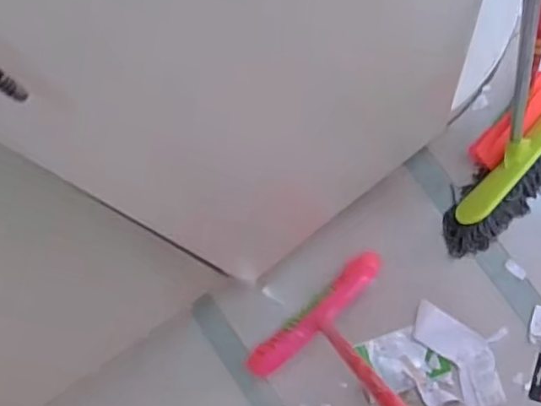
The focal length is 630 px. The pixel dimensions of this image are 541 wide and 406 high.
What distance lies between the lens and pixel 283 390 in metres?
1.31

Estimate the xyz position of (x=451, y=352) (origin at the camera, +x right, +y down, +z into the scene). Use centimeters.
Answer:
(37.4, 30.9, 124.7)

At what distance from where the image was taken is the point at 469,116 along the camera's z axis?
4.554 feet

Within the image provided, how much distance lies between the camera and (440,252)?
1.31 m

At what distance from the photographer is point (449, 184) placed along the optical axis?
133.1 centimetres

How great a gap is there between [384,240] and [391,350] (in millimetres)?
231

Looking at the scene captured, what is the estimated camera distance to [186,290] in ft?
4.23

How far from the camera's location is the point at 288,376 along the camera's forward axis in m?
1.31

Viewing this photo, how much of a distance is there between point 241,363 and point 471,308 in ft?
1.61

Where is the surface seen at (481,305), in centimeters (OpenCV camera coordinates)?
(45.1, 21.8, 128.0)

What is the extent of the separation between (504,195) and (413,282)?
0.27 m

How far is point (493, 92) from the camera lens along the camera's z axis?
4.478 ft

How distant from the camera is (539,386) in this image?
121.0 cm

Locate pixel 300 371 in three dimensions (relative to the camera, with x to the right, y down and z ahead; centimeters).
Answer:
(7.0, 35.0, 130.7)

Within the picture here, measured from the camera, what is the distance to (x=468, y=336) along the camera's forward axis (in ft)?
4.11
